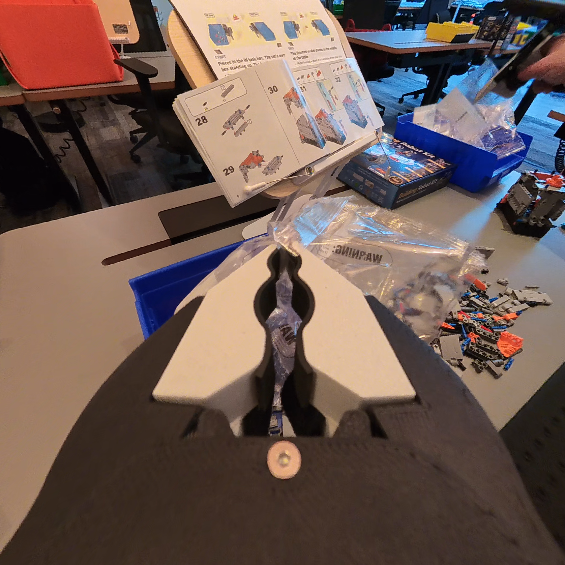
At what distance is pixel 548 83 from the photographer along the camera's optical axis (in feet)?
1.67

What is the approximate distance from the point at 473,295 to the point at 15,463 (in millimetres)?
633

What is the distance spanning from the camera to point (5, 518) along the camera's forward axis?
262 millimetres

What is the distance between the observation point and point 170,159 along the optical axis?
2.19m

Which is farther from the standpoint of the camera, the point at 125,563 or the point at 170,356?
the point at 170,356

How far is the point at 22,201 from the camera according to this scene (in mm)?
1652

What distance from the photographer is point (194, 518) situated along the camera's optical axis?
44 millimetres

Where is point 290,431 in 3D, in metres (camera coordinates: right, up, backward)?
(0.009, -0.160, -0.301)

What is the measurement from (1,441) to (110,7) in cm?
203.8

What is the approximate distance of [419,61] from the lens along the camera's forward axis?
83.42 inches

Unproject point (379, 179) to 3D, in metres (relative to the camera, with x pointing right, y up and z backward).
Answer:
(0.220, 0.235, -0.599)

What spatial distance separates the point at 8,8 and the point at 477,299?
177.5 cm

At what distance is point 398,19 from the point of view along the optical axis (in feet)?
12.85

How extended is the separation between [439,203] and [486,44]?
113.23 inches

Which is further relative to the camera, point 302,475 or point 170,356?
point 170,356

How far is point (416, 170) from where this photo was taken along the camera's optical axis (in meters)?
0.62

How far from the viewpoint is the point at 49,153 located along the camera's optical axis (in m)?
1.55

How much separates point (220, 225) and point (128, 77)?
4.478ft

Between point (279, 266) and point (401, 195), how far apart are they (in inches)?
22.34

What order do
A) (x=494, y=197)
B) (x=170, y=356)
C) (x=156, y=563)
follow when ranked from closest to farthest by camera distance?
(x=156, y=563)
(x=170, y=356)
(x=494, y=197)

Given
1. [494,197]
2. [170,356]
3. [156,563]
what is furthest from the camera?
[494,197]

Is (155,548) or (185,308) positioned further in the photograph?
(185,308)

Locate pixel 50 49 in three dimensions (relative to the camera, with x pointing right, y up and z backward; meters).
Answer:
(-0.953, 0.965, -1.089)
